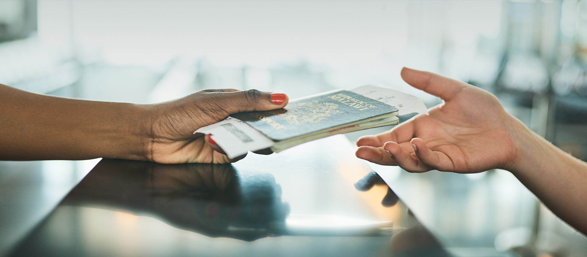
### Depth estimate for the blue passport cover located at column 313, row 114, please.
33.2 cm

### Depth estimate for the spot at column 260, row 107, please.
35.0 cm

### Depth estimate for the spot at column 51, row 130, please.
32.1 cm

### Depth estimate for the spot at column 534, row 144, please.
38.9 cm

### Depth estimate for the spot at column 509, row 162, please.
38.8 cm

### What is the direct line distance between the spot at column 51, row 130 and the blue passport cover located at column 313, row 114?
22.7 cm

